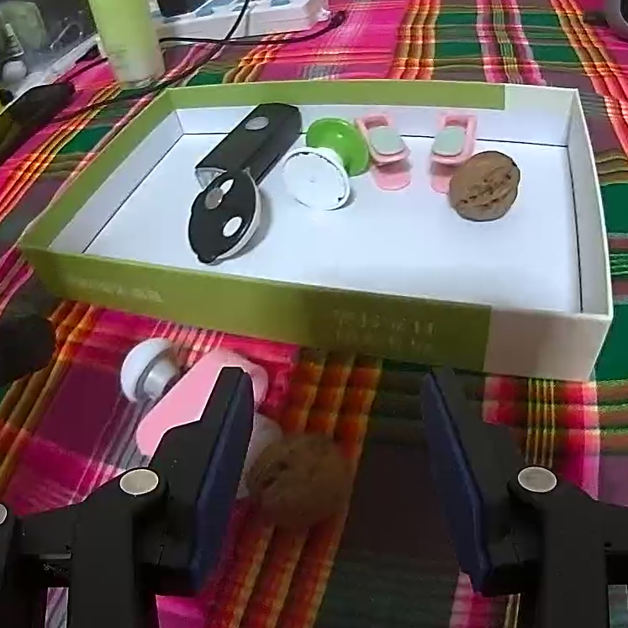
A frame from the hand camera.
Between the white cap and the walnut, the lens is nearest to the white cap.
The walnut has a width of 2.9 cm.
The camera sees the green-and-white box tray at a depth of 16.7 cm.
